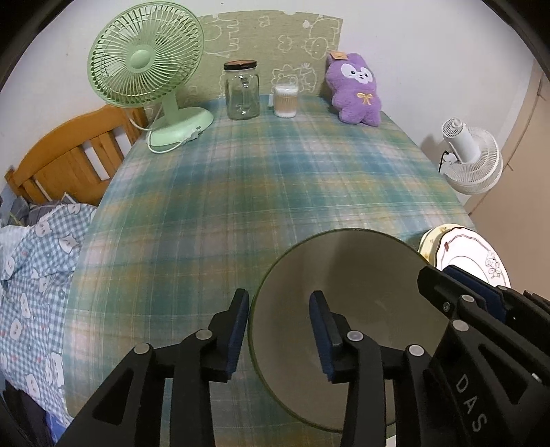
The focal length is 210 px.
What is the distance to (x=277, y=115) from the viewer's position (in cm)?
43.4

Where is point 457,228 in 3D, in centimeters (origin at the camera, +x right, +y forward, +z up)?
(23.7, 20.4, 1.6)

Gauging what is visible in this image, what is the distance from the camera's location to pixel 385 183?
31.8cm

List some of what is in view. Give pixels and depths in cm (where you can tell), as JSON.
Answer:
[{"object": "purple plush toy", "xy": [355, 93], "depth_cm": 38.5}, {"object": "green desk fan", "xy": [144, 65]}, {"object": "glass jar", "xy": [241, 91]}, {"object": "grey-green bowl", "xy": [347, 295], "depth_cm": 14.8}, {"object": "wooden headboard", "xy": [65, 161]}]

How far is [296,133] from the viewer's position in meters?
0.391

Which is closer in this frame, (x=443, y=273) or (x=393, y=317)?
(x=443, y=273)

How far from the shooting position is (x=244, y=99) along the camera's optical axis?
0.379m

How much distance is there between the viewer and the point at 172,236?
25.0 cm

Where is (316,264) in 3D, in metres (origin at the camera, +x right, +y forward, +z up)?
(0.027, 0.142, -0.017)

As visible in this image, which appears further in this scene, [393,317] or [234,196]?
[234,196]

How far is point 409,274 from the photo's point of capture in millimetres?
128

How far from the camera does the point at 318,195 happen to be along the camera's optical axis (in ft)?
0.962

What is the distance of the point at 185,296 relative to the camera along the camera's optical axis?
0.686ft

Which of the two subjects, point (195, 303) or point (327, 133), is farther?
point (327, 133)

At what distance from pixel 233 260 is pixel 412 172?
0.373 m

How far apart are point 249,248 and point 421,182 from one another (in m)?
0.344

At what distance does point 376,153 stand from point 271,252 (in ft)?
1.009

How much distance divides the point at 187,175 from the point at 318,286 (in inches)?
11.12
